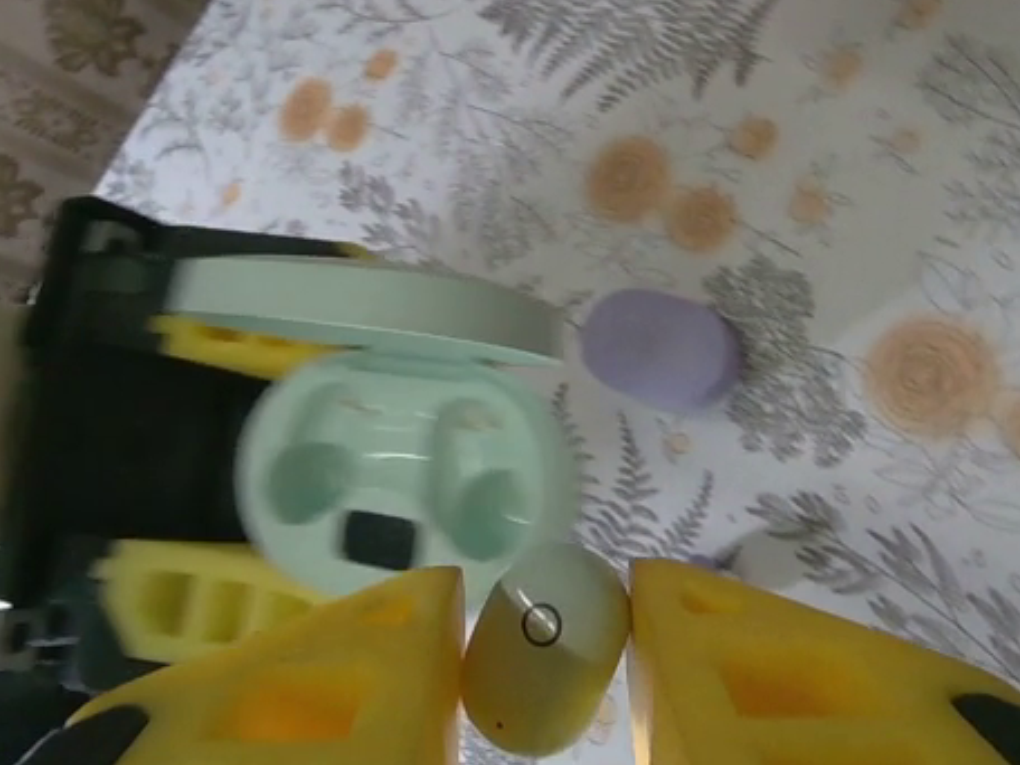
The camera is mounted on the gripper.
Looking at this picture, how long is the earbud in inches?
Somewhere around 0.8 inches.
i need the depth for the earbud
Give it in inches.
Estimated at 3.3 inches.
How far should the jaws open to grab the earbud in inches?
It's about 0.6 inches across.
